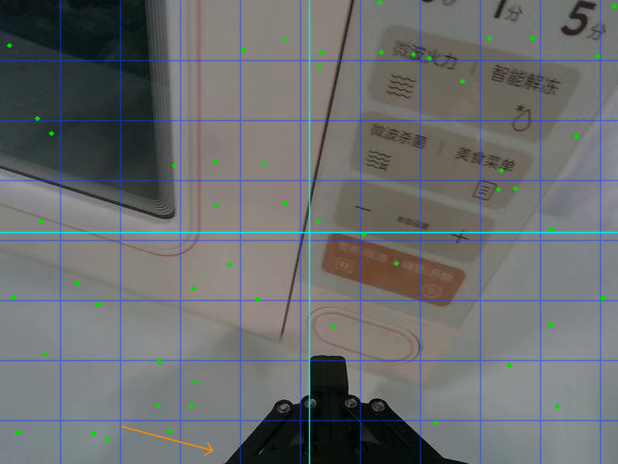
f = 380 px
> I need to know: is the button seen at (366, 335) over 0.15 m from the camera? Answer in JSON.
{"value": true}
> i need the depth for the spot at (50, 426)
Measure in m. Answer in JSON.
{"value_m": 0.172}
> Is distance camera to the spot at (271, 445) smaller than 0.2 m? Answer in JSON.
{"value": true}
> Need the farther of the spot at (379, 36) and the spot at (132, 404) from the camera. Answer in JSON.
{"value": "spot at (132, 404)"}
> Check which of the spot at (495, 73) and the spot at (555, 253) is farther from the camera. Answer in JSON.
{"value": "spot at (555, 253)"}
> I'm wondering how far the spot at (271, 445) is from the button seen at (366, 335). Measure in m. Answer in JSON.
{"value_m": 0.081}
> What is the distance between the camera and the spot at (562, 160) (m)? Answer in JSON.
{"value_m": 0.121}
